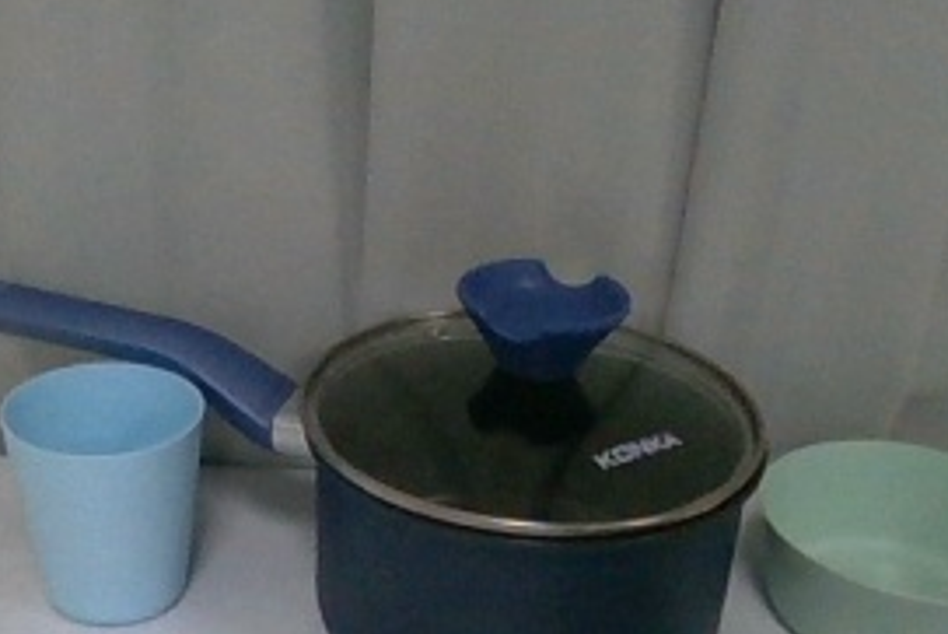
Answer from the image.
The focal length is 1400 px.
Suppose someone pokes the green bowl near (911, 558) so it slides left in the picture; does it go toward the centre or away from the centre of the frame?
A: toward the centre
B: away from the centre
A
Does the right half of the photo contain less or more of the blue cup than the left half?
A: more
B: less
B
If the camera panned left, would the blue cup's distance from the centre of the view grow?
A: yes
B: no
B
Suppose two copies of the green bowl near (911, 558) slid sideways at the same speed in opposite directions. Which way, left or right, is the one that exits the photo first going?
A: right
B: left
A
